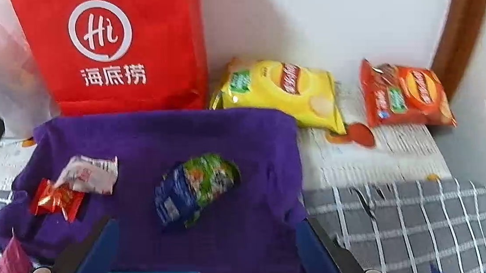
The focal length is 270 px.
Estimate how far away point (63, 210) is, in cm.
27.5
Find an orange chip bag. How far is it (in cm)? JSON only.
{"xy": [406, 95], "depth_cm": 35.1}
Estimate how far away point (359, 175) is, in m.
0.305
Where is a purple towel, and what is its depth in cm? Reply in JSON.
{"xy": [247, 148], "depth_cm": 33.8}
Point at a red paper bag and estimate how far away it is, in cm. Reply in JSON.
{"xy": [119, 29], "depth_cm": 28.1}
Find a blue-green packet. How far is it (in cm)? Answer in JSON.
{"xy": [196, 186], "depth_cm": 27.1}
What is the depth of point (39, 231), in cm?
27.6
